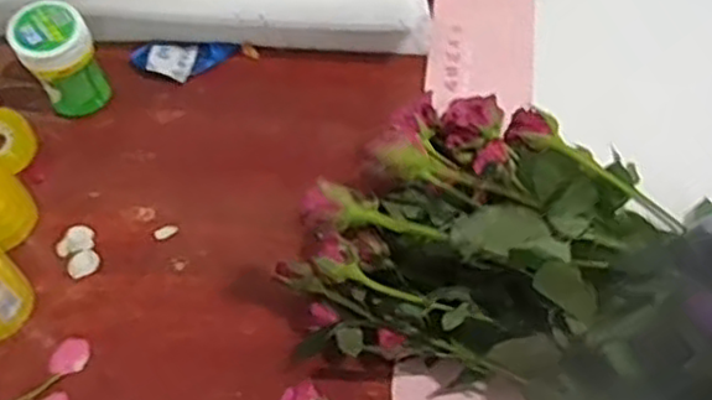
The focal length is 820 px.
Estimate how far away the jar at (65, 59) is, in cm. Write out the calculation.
Endpoints: (27, 4), (101, 110)
Actual size ≈ 10.3 cm
Size in pixels = sqrt((101 - 27)^2 + (110 - 4)^2) = 129 px
Distance from the camera = focal length * actual size / size in pixels = 820 * 10.3 / 129 = 65.5 cm
